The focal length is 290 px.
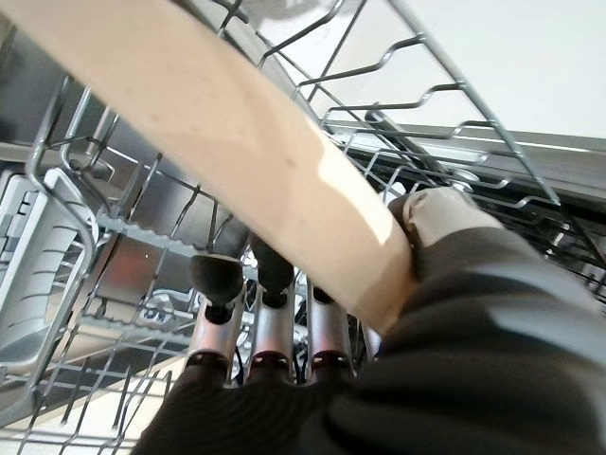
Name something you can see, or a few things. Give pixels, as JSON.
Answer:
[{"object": "plate", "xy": [255, 162]}]

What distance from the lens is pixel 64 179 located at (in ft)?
0.615

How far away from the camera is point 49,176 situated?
0.610 feet

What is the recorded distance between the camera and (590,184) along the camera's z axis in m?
0.225

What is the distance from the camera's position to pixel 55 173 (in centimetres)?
18.6
